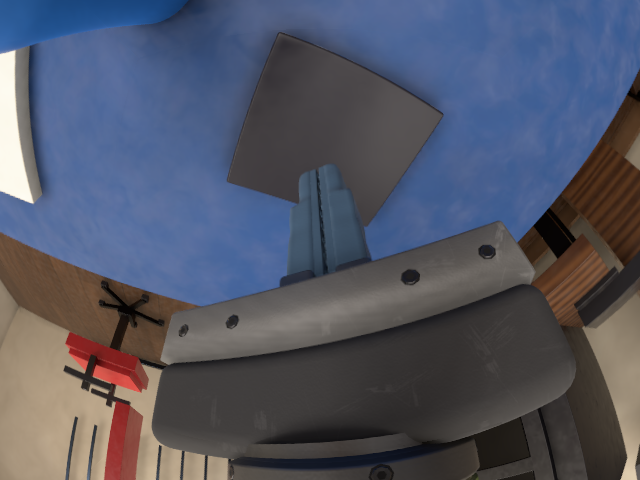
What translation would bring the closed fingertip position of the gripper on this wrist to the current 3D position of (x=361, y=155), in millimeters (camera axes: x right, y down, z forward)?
(32, -35, 57)

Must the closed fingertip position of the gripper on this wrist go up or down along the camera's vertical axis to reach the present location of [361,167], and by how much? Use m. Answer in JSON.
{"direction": "up", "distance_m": 0.027}

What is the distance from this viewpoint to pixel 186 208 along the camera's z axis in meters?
0.25

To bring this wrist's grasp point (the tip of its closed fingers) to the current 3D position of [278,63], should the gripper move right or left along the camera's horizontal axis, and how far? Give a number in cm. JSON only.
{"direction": "left", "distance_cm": 3.0}

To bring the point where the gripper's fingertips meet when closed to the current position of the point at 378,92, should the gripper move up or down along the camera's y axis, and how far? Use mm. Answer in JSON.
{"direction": "up", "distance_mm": 74}

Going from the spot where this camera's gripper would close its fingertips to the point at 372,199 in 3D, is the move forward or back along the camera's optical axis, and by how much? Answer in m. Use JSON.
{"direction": "forward", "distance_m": 0.088}

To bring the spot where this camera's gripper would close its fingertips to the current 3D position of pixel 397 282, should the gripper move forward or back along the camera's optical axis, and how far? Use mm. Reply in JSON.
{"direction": "back", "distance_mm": 89}

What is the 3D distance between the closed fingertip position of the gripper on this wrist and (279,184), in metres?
0.08

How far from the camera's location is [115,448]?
2.643 ft

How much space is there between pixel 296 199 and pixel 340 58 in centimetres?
12.4

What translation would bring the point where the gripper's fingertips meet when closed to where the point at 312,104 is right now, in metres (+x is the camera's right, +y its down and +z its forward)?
(-0.007, -0.064, 0.026)

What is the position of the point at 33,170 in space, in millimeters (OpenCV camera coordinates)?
(-340, -82, 180)

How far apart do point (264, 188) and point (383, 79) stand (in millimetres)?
131

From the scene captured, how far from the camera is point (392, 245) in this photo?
1.007ft

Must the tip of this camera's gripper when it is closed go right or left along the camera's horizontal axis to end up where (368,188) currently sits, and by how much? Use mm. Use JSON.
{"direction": "right", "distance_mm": 41}

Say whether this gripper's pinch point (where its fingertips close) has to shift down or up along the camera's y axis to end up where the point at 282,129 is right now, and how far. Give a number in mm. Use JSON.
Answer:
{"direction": "up", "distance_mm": 50}

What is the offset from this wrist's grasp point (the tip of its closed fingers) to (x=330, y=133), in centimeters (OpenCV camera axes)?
(0.6, -4.8, 4.3)

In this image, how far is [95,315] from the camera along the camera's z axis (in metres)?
1.78

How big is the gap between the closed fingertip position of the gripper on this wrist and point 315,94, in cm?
7.3

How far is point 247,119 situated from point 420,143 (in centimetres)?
13.8
